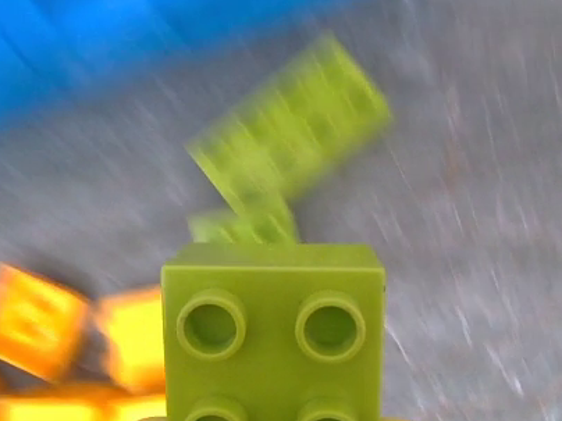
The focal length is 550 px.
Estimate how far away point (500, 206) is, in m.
0.196
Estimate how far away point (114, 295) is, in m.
0.206
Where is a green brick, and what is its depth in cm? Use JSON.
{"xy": [266, 221], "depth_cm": 17.7}
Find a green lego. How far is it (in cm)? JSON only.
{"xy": [271, 327], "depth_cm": 7.8}
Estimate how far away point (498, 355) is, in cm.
19.2
